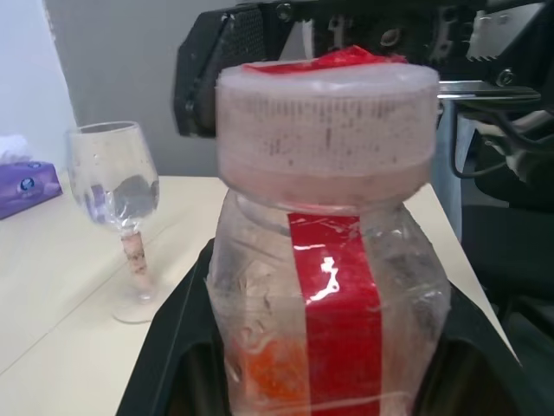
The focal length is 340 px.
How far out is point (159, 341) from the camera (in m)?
0.061

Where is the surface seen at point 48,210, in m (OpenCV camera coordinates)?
(-0.374, 0.002, 0.555)

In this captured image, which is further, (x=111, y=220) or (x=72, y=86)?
(x=72, y=86)

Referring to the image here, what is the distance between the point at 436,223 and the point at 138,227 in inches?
14.13

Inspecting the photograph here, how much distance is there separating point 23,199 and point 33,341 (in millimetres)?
355

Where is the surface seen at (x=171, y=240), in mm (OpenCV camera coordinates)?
(-134, 41, 437)

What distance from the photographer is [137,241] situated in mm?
303

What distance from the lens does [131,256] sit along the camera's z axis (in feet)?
0.996

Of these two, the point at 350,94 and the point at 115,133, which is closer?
the point at 350,94

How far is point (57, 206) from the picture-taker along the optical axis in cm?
56.9

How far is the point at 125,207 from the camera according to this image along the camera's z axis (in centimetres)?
28.1

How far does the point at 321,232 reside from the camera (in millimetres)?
62

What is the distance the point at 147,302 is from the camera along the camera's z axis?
32.7cm

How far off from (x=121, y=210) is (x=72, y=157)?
0.177 ft

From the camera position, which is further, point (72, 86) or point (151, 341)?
point (72, 86)

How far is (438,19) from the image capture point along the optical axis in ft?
0.358

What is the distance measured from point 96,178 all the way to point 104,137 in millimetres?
33

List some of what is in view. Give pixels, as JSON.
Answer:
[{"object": "wine glass", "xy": [113, 178]}]
